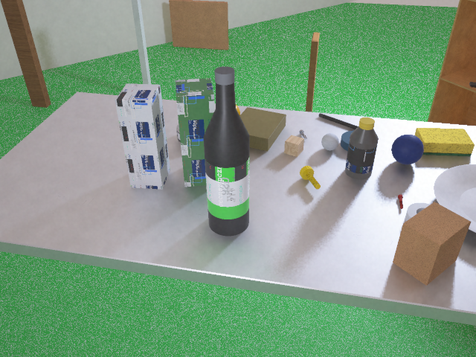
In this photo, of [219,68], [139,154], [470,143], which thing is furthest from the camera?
[470,143]

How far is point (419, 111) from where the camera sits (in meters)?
2.926

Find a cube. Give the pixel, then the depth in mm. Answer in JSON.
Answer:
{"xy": [294, 146], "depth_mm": 1022}

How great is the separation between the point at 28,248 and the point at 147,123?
0.311 metres

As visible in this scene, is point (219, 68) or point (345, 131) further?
point (345, 131)

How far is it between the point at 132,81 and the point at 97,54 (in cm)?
59.9

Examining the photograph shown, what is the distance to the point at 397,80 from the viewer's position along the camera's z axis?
3.323m

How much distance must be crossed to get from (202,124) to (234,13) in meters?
3.703

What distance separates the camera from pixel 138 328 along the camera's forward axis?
1.619 metres

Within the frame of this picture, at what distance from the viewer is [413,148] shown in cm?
96.1

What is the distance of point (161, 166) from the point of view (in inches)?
36.10

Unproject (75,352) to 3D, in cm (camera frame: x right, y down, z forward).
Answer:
(-55.1, 59.2, 154.2)

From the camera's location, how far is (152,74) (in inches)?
136.45

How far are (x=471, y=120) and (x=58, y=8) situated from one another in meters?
2.916

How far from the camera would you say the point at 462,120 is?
2.119 meters

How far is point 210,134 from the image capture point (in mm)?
723

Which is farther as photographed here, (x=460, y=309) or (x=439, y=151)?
(x=439, y=151)

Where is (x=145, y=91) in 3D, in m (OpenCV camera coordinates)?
(-0.174, -0.163, 0.853)
